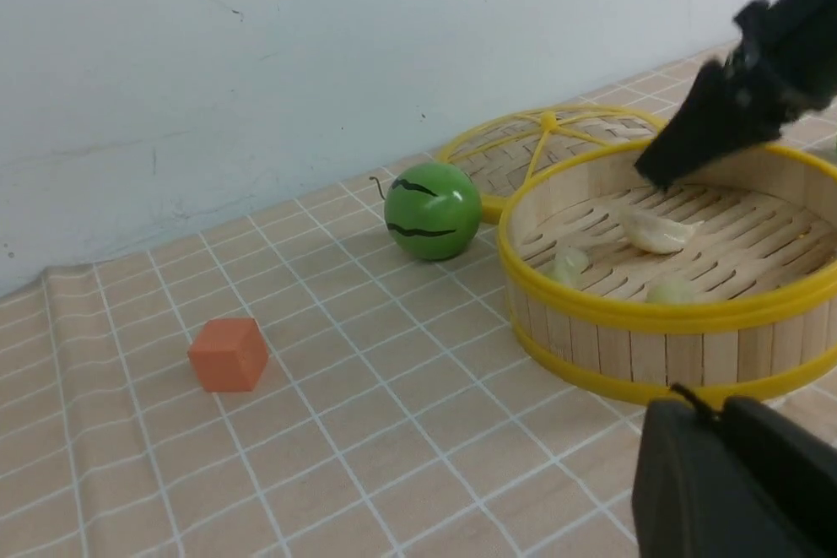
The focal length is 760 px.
(1) Say the orange cube at 229,352 is blown leftward. Does it drift toward the middle or the edge of the image?
A. the edge
B. the middle
Solution: A.
(2) Which side edge, right or left, could the orange cube at 229,352 reach with the shorter sideways trip?
A. right
B. left
Solution: B.
